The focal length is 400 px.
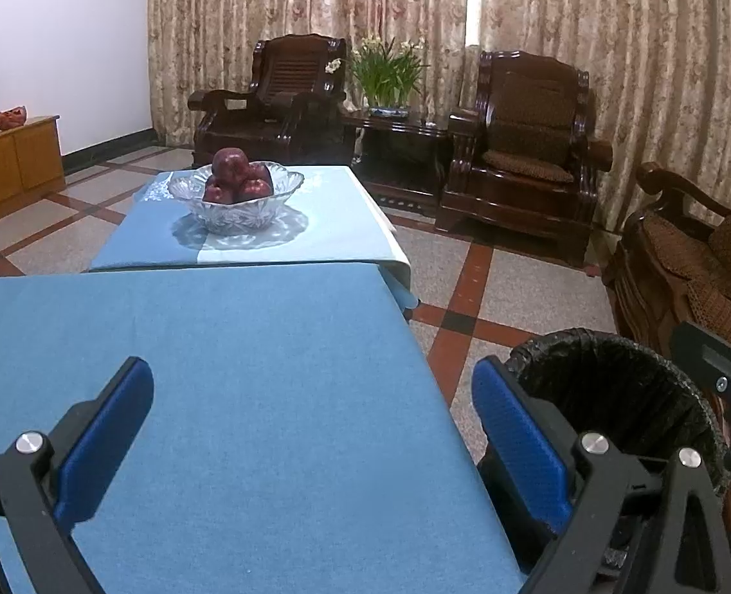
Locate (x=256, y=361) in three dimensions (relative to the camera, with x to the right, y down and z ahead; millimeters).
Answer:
(-127, 78, 455)

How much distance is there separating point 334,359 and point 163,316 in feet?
0.807

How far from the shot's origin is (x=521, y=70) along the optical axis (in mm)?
2004

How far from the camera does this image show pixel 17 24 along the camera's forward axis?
1.533 meters

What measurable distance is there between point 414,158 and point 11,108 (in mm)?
3034

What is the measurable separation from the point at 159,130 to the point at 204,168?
11.244 ft

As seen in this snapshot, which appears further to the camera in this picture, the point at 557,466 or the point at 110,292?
the point at 110,292

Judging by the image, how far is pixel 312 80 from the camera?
2423 millimetres

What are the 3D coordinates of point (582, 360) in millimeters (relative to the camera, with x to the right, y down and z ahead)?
(299, 92, 480)

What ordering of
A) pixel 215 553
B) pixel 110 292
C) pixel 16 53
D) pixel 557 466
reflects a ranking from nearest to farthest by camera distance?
pixel 557 466
pixel 215 553
pixel 110 292
pixel 16 53

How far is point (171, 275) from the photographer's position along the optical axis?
0.582 meters

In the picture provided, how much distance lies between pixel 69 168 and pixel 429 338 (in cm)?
328.5

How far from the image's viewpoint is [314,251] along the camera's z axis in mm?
687

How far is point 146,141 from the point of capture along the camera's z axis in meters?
3.371

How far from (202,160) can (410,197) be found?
4.473ft

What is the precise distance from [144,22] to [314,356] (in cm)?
411.1

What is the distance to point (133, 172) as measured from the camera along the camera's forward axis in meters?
2.635

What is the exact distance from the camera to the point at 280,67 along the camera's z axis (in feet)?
8.080

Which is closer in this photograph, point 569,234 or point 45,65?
point 569,234

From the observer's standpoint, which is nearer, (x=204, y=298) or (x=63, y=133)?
(x=204, y=298)

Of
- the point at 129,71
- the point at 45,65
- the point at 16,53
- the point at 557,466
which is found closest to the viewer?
the point at 557,466

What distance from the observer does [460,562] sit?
27.1 centimetres

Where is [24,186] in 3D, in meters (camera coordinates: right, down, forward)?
(-2.441, -0.742, 1.981)
